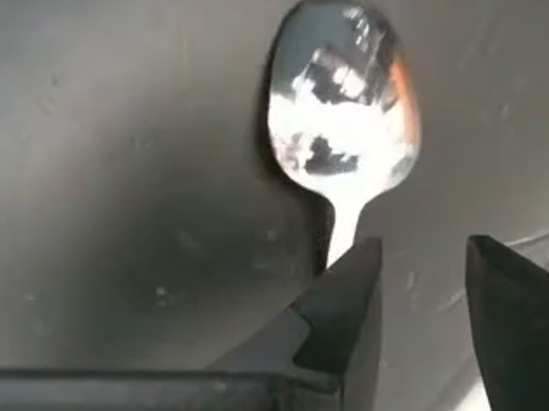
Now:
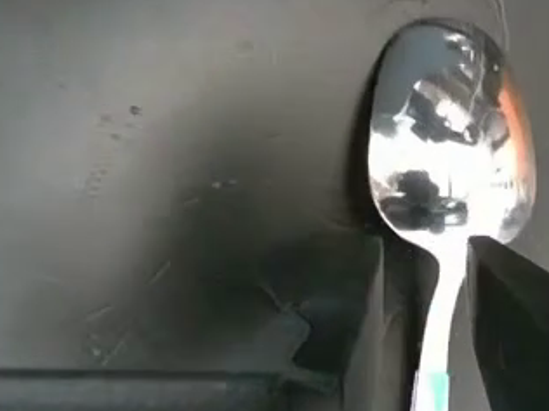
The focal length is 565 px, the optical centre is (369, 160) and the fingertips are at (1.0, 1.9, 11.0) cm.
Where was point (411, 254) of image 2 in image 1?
[313, 201]
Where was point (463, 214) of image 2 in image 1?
[354, 164]
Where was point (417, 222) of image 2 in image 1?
[314, 172]
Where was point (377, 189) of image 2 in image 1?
[279, 144]
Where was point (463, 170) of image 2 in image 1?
[357, 131]
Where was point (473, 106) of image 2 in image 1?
[367, 74]
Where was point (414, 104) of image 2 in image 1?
[313, 72]
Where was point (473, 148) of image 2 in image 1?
[367, 109]
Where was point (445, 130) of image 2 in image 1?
[341, 96]
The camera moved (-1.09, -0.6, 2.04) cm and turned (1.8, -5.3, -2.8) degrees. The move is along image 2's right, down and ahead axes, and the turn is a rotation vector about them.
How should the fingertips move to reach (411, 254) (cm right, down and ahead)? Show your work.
Match in image 1: (313, 201)
Lens distortion: small
Without the rotation = (313, 201) rotated by (-1.8, 5.3, 2.8) degrees = (363, 217)
Parallax in x = 363 - 411 = -48 px
Pixels from centre = 363 - 369 = -6 px
Depth = (focal length * move right - pixels from centre * move ahead) / parallax = (565 * (-1.09) - (-6) * 2.04) / (-48) = (-615.85 - (-12.24)) / (-48) = -603.61 / (-48) = 12.6 cm
Right of the camera = (x - centre x) * depth / focal length = (411 - 369) * 12.6 / 565 = 0.9 cm
Down from the camera = (y - centre y) * depth / focal length = (254 - 160) * 12.6 / 565 = 2.1 cm
From the fingertips = (right, down, depth) - fingertips = (0.9, 2.1, 12.6) - (1.0, 1.9, 11.0) = (-0.1, 0.2, 1.6) cm
Is that point where the fingertips would close? maybe
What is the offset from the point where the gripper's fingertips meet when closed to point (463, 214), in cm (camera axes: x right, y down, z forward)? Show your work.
Match in image 1: (354, 164)
Lens distortion: small
Without the rotation = (354, 164) rotated by (-1.8, 5.3, 2.8) degrees = (406, 182)
Parallax in x = 406 - 463 = -57 px
Pixels from centre = 406 - 369 = 37 px
Depth = (focal length * move right - pixels from centre * move ahead) / parallax = (565 * (-1.09) - 37 * 2.04) / (-57) = (-615.85 - 75.48) / (-57) = -691.33 / (-57) = 12.1 cm
Right of the camera = (x - centre x) * depth / focal length = (463 - 369) * 12.1 / 565 = 2.0 cm
Down from the camera = (y - centre y) * depth / focal length = (214 - 160) * 12.1 / 565 = 1.2 cm
From the fingertips = (right, down, depth) - fingertips = (2.0, 1.2, 12.1) - (1.0, 1.9, 11.0) = (1.0, -0.7, 1.1) cm
Is that point where the fingertips would close? maybe
